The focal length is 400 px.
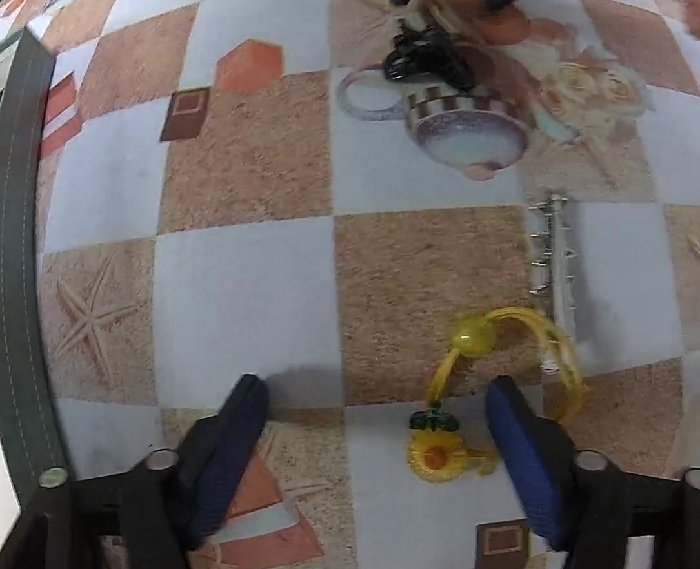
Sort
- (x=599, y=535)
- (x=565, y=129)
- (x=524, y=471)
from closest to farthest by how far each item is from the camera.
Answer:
(x=599, y=535) < (x=524, y=471) < (x=565, y=129)

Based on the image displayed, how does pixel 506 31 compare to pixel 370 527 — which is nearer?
pixel 370 527

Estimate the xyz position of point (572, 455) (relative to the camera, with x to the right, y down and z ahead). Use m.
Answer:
(0.049, 0.039, 0.074)

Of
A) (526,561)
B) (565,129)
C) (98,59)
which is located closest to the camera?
(526,561)

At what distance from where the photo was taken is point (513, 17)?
14.4 centimetres

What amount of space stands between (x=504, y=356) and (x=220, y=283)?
0.319ft

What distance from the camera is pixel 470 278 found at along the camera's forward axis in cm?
12.6

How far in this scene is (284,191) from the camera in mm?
135

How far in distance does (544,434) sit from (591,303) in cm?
6.2

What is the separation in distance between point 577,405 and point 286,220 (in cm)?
11.6

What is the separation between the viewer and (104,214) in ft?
0.459

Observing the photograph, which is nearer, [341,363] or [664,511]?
[664,511]

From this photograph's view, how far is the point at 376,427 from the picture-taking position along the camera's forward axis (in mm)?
120

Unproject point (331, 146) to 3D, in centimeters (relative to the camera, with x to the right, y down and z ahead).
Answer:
(-0.7, -4.9, 13.7)

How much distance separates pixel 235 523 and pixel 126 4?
26.8cm

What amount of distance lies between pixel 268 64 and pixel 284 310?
3.99 inches

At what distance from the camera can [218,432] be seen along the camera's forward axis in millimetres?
85

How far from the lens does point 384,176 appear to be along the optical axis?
0.133 metres

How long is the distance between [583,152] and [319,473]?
152 millimetres

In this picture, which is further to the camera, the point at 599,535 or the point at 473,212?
the point at 473,212

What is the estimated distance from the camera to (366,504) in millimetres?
116

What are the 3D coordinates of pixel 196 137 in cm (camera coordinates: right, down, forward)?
(-6.1, -5.8, 14.2)

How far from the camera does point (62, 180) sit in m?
0.145
